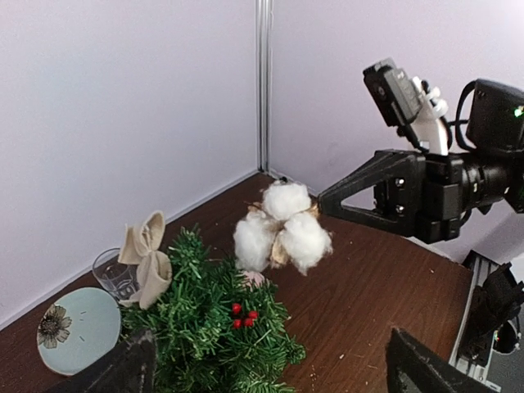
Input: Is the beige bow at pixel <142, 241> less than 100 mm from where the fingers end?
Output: No
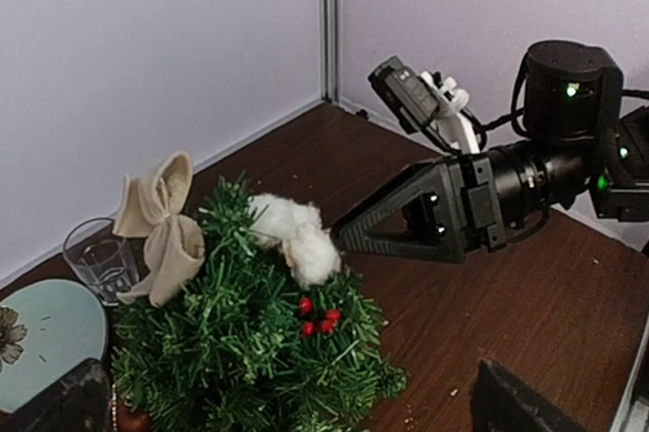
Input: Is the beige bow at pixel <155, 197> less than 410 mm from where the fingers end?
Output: Yes
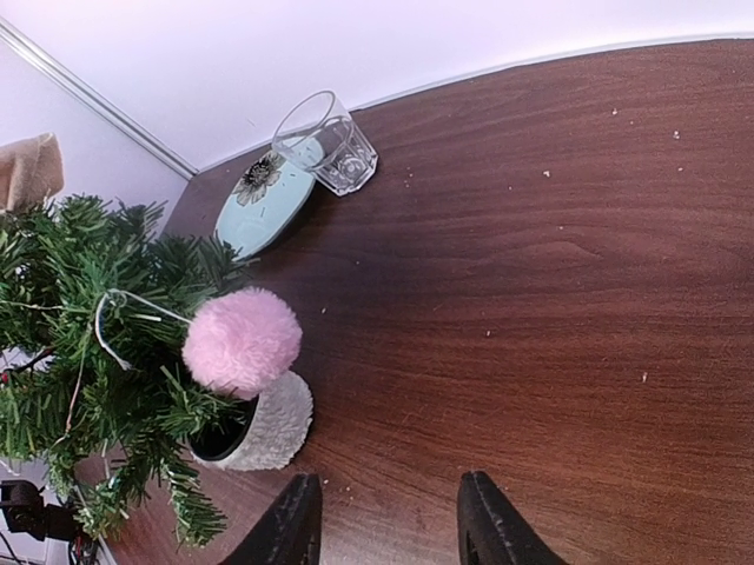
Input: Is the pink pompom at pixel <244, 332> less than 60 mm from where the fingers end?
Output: No
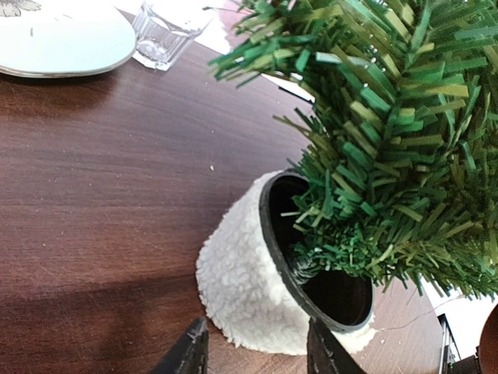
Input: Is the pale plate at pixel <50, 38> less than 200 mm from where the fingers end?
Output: No
